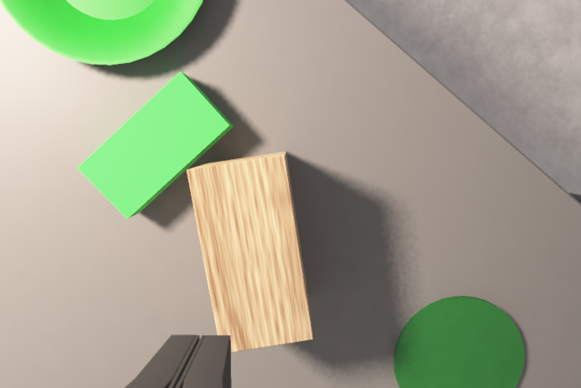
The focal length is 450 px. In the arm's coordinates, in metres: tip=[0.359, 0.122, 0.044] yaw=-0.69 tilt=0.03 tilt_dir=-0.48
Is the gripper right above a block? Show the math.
Block: at (252, 250)
Where the gripper would land: (242, 261)
Error right in the picture ≈ 0.006 m
Error up in the picture ≈ 0.006 m
Picture right, in the arm's axes = (cos(yaw), sin(yaw)) = (cos(-0.69), sin(-0.69)) = (0.771, -0.637)
Picture up, in the arm's axes = (-sin(yaw), cos(yaw)) = (0.637, 0.771)
Move = error right × picture right + error up × picture up = 0.006 × (0.771, -0.637) + 0.006 × (0.637, 0.771) = (0.008, 0.001) m
Goal = tip + move = (0.359, 0.122) + (0.008, 0.001) = (0.367, 0.123) m
Length of the move = √(0.008² + 0.001²) = 0.008 m
Lined up (within 0.02 m)? 0.008 < 0.02, so yes
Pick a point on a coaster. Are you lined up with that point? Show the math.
Coaster: at (459, 353)
Where the gripper would land: (242, 261)
Error right in the picture ≈ 0.160 m
Error up in the picture ≈ -0.091 m
Picture right, in the arm's axes = (cos(yaw), sin(yaw)) = (cos(-0.69), sin(-0.69)) = (0.771, -0.637)
Picture up, in the arm's axes = (-sin(yaw), cos(yaw)) = (0.637, 0.771)
Move = error right × picture right + error up × picture up = 0.160 × (0.771, -0.637) + (-0.091) × (0.637, 0.771) = (0.065, -0.172) m
Goal = tip + move = (0.359, 0.122) + (0.065, -0.172) = (0.424, -0.050) m
Length of the move = √(0.065² + (-0.172)²) = 0.184 m
Lined up (within 0.02 m)? 0.184 ≥ 0.02, so no
